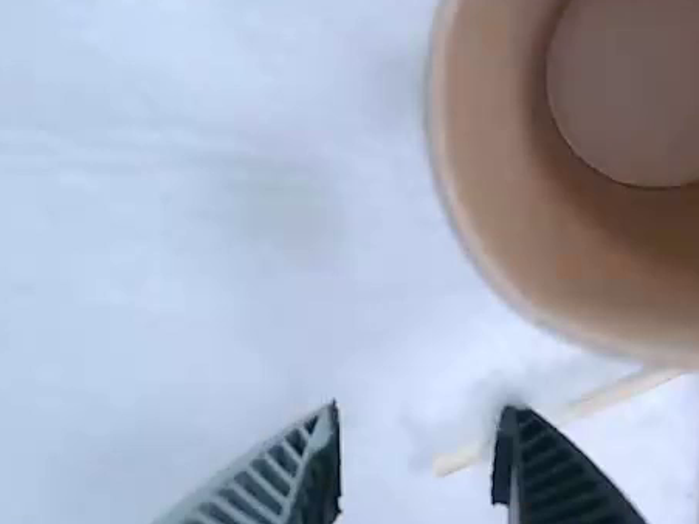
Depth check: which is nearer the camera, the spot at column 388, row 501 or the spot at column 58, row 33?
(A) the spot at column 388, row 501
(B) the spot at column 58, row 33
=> B
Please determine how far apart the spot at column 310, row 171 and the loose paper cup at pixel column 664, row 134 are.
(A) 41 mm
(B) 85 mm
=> B
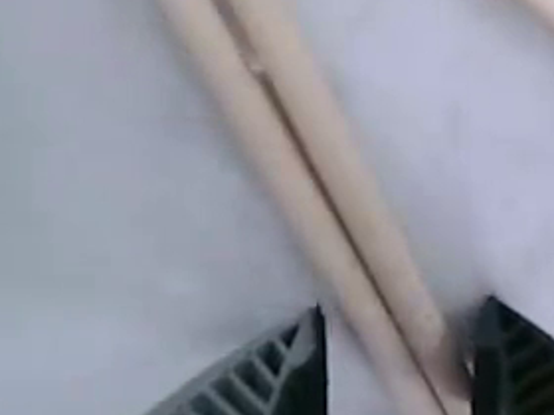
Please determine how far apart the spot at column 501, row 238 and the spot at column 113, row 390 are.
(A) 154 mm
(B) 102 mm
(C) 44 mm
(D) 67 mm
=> D
